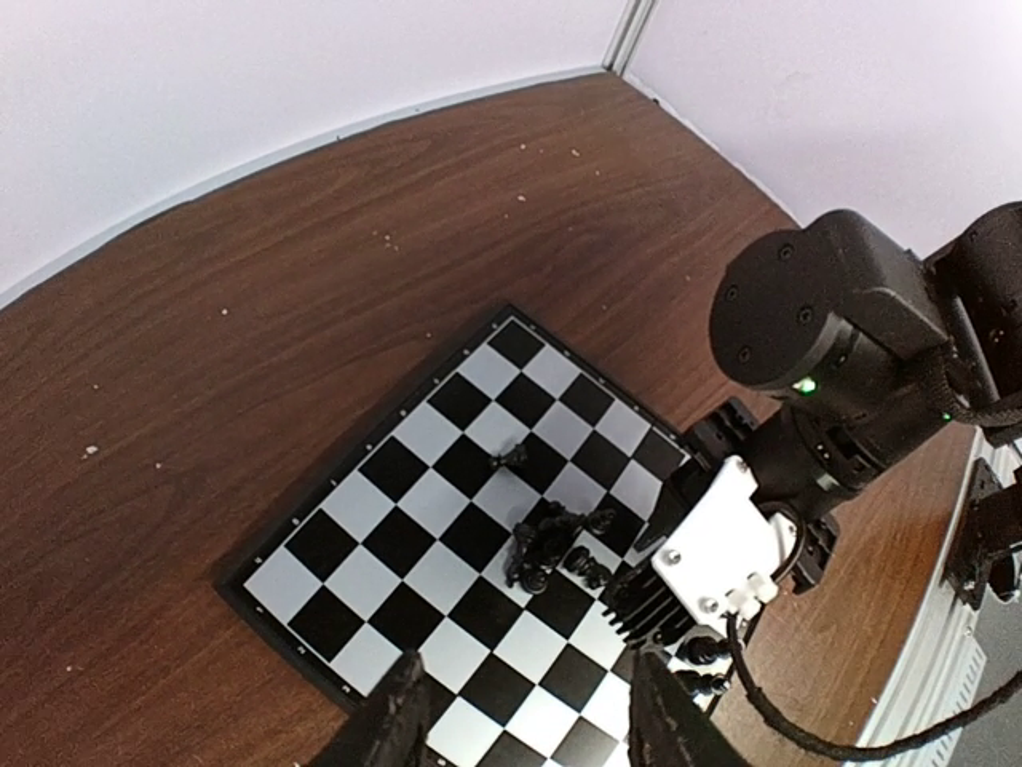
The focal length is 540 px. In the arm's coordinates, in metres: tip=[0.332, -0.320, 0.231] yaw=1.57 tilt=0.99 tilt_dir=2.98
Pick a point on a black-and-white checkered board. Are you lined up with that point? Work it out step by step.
Black-and-white checkered board: pixel (388, 566)
Where the gripper would land if lowered vertically: (440, 683)
Gap right in the picture ~ -0.033 m
Gap up in the picture ~ 0.063 m
Picture right, in the arm's axes = (cos(yaw), sin(yaw)) = (cos(1.57), sin(1.57)) = (0.001, 1.000)
Picture up, in the arm's axes = (-sin(yaw), cos(yaw)) = (-1.000, 0.001)
Move = gap right * picture right + gap up * picture up = -0.033 * (0.001, 1.000) + 0.063 * (-1.000, 0.001) = (-0.063, -0.033) m
Goal = tip + move = (0.332, -0.320) + (-0.063, -0.033) = (0.269, -0.353) m
Length of the move = sqrt((-0.063)**2 + (-0.033)**2) = 0.071 m
Lined up (within 0.02 m)? 0.071 >= 0.02, so no
